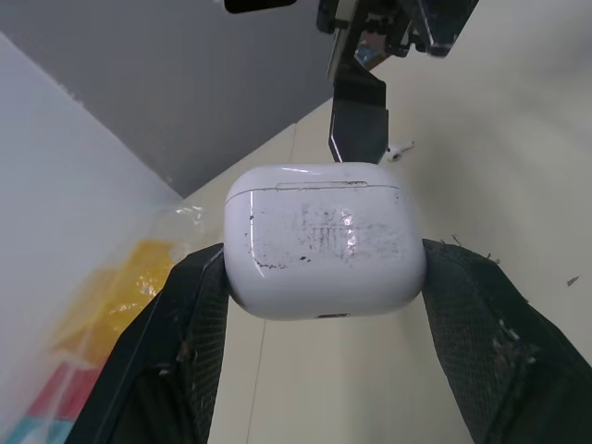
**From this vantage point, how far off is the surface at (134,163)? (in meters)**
Its depth is about 0.819 m.

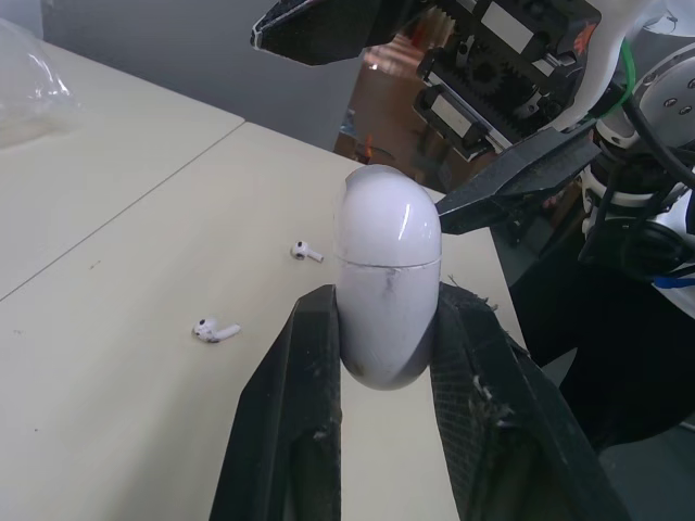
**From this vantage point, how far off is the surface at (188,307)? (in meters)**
Its depth is about 0.302 m.

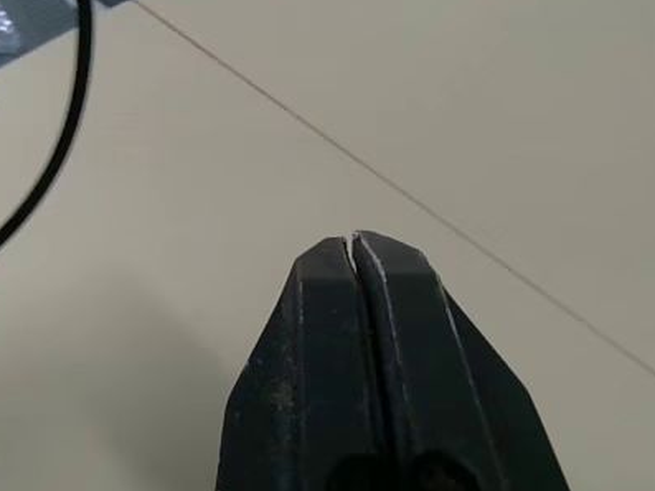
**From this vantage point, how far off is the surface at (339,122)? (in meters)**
Its depth is about 0.452 m.

